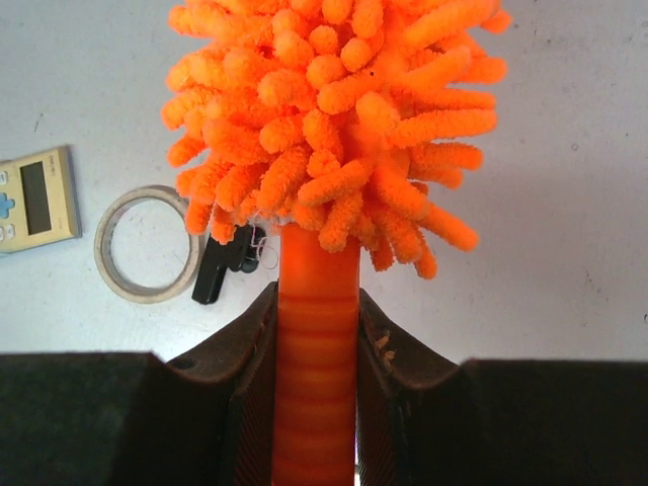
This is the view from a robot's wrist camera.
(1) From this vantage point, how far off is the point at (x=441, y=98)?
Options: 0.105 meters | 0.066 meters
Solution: 0.105 meters
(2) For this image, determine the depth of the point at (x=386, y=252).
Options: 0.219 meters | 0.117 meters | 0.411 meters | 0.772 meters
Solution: 0.117 meters
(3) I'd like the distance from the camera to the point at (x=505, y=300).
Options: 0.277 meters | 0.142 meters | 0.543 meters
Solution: 0.277 meters
